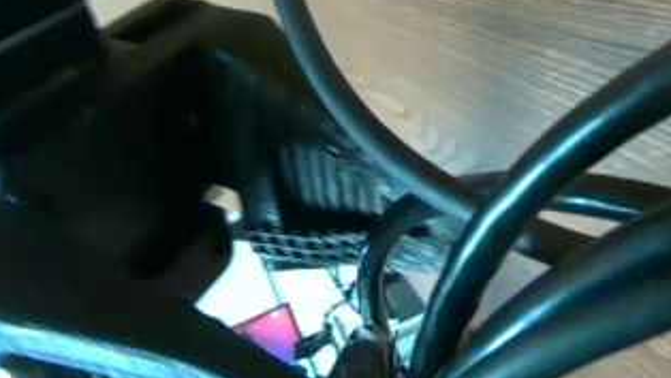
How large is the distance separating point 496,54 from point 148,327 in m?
0.223

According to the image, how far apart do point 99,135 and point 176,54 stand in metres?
0.025

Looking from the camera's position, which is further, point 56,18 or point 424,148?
point 424,148

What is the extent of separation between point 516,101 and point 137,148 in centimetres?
18.9

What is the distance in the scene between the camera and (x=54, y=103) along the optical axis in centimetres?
14.3

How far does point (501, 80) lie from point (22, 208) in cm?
22.6

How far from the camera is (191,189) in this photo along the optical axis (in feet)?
0.579

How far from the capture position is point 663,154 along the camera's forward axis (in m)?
0.202

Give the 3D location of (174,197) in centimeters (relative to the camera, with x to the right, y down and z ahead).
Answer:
(-3.7, 0.1, 17.3)

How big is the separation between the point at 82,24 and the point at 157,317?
72 millimetres

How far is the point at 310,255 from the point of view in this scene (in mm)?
180

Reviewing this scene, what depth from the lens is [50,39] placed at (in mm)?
149

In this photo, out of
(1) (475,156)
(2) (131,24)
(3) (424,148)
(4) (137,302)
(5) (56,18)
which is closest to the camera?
(4) (137,302)

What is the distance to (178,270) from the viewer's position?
17.9 cm

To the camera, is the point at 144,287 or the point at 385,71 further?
the point at 385,71

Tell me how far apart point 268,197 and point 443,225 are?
5.1 centimetres

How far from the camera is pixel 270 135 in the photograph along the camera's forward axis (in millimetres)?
166

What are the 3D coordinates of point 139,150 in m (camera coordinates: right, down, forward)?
(-0.041, -0.009, 0.157)

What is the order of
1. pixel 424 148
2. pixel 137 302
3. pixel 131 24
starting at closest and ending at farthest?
pixel 137 302, pixel 131 24, pixel 424 148

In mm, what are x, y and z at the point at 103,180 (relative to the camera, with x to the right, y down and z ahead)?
(-47, -2, 151)

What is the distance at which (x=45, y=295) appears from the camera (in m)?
0.115

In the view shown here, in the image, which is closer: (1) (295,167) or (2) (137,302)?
(2) (137,302)

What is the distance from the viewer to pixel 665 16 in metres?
0.176
